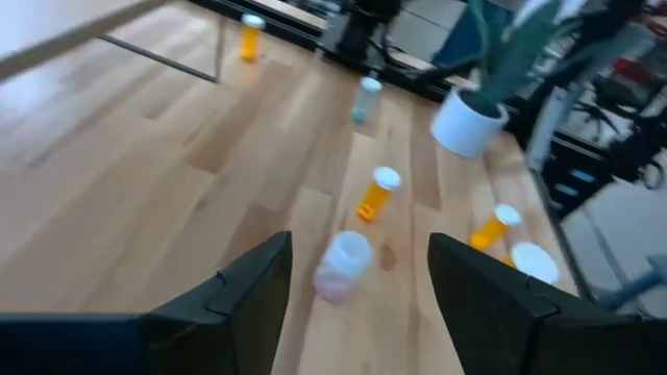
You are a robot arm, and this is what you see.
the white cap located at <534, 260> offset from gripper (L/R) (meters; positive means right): 0.178
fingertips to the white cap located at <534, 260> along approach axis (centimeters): 18.2
